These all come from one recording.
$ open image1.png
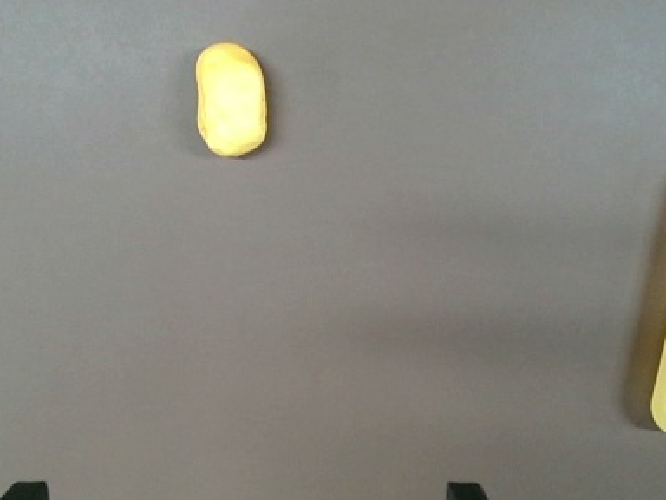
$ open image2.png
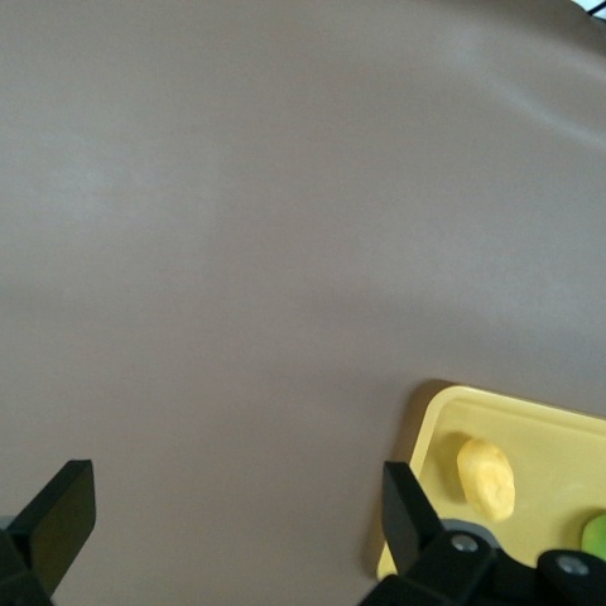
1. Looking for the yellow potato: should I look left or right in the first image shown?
left
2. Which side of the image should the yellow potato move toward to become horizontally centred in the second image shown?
left
